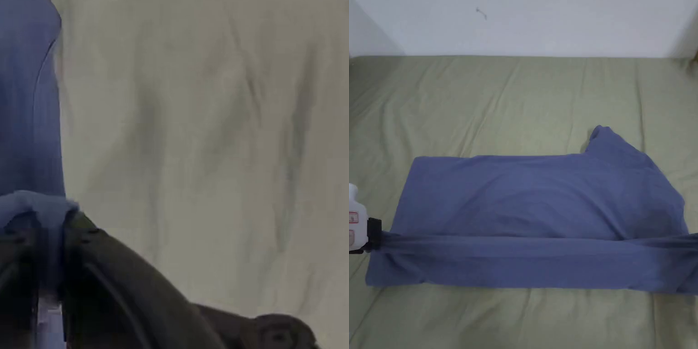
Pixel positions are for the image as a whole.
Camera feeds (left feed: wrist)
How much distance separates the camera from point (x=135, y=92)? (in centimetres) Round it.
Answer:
The depth is 20 centimetres.
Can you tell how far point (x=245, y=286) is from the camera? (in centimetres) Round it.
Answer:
Approximately 20 centimetres.
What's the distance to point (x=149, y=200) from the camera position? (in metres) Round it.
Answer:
0.19 metres, roughly.
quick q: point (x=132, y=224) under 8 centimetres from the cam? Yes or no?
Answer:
No.
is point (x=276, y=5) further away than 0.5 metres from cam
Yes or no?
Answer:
No.
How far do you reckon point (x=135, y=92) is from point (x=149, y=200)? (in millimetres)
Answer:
Around 72 millimetres.
